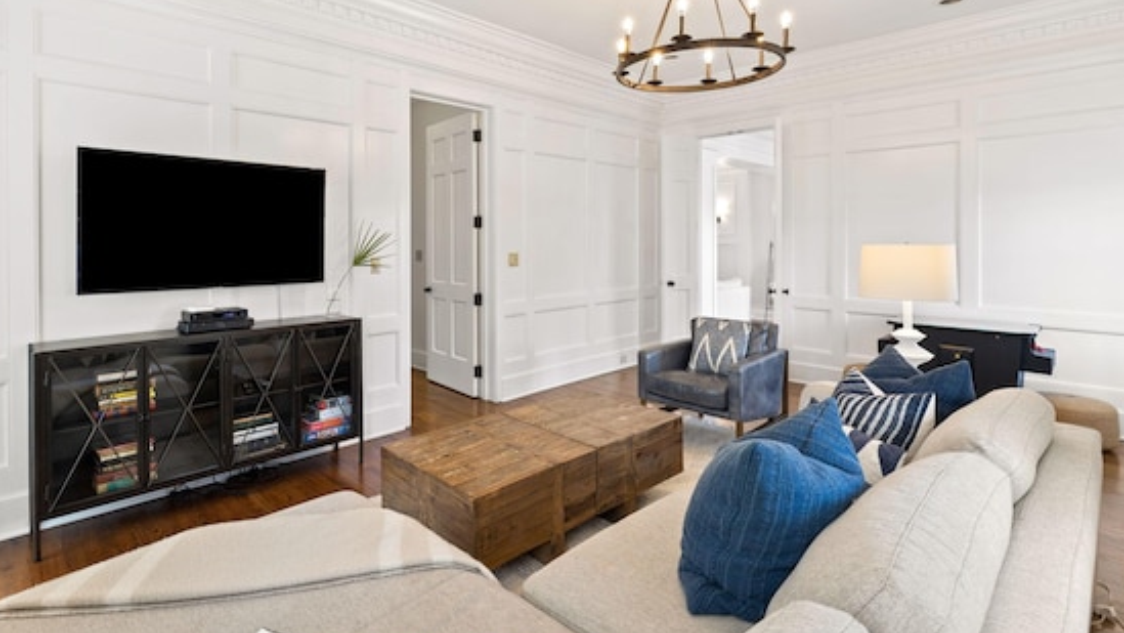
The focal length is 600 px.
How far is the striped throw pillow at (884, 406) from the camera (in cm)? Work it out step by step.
Opposite edges: (832, 395), (934, 426)
Real size ≈ 33.9 cm
Size in pixels = √((934 - 832)² + (426 - 395)²) = 107 px
Depth = focal length × real size / size in pixels = 600 × 33.9 / 107 = 190.1 cm
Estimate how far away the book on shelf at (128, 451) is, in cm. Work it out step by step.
Opposite edges: (94, 457), (155, 448)
Real size ≈ 27.0 cm
Size in pixels = √((155 - 94)² + (457 - 448)²) = 62 px
Depth = focal length × real size / size in pixels = 600 × 27.0 / 62 = 261.3 cm
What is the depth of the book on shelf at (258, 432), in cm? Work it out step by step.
Opposite edges: (232, 436), (279, 429)
Real size ≈ 24.3 cm
Size in pixels = √((279 - 232)² + (436 - 429)²) = 48 px
Depth = focal length × real size / size in pixels = 600 × 24.3 / 48 = 303.8 cm
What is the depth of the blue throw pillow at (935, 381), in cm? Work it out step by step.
Opposite edges: (876, 385), (970, 366)
Real size ≈ 32.0 cm
Size in pixels = √((970 - 876)² + (385 - 366)²) = 96 px
Depth = focal length × real size / size in pixels = 600 × 32.0 / 96 = 200.0 cm
